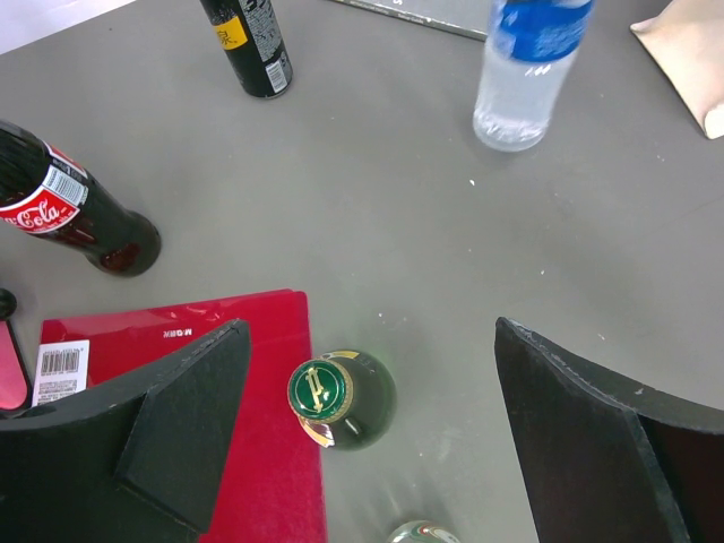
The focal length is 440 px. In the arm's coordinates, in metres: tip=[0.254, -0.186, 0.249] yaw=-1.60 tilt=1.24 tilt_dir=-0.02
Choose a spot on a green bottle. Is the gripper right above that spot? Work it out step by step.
Green bottle: pixel (343, 396)
Where the gripper would land: (381, 378)
Offset right in the image ≈ -0.015 m
Offset up in the image ≈ -0.016 m
Image right, in the arm's axes = (cos(yaw), sin(yaw)) = (cos(-1.60), sin(-1.60)) = (-0.029, -1.000)
Image up, in the arm's axes = (-sin(yaw), cos(yaw)) = (1.000, -0.029)
Move = offset right × image right + offset up × image up = -0.015 × (-0.029, -1.000) + (-0.016) × (1.000, -0.029) = (-0.016, 0.015) m
Goal = tip + move = (0.254, -0.186) + (-0.016, 0.015) = (0.238, -0.171) m
Distance to move = √((-0.016)² + 0.015²) = 0.022 m
Lined up (within 0.02 m)? 0.022 ≥ 0.02, so no
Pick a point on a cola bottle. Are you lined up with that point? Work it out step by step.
Cola bottle: pixel (53, 200)
Where the gripper would land: (381, 378)
Offset right in the image ≈ -0.216 m
Offset up in the image ≈ 0.113 m
Image right, in the arm's axes = (cos(yaw), sin(yaw)) = (cos(-1.60), sin(-1.60)) = (-0.029, -1.000)
Image up, in the arm's axes = (-sin(yaw), cos(yaw)) = (1.000, -0.029)
Move = offset right × image right + offset up × image up = -0.216 × (-0.029, -1.000) + 0.113 × (1.000, -0.029) = (0.119, 0.213) m
Goal = tip + move = (0.254, -0.186) + (0.119, 0.213) = (0.373, 0.027) m
Distance to move = √(0.119² + 0.213²) = 0.244 m
Lined up (within 0.02 m)? 0.244 ≥ 0.02, so no
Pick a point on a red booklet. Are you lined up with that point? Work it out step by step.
Red booklet: pixel (269, 502)
Where the gripper would land: (381, 378)
Offset right in the image ≈ -0.092 m
Offset up in the image ≈ -0.080 m
Image right, in the arm's axes = (cos(yaw), sin(yaw)) = (cos(-1.60), sin(-1.60)) = (-0.029, -1.000)
Image up, in the arm's axes = (-sin(yaw), cos(yaw)) = (1.000, -0.029)
Move = offset right × image right + offset up × image up = -0.092 × (-0.029, -1.000) + (-0.080) × (1.000, -0.029) = (-0.077, 0.094) m
Goal = tip + move = (0.254, -0.186) + (-0.077, 0.094) = (0.177, -0.092) m
Distance to move = √((-0.077)² + 0.094²) = 0.122 m
Lined up (within 0.02 m)? 0.122 ≥ 0.02, so no
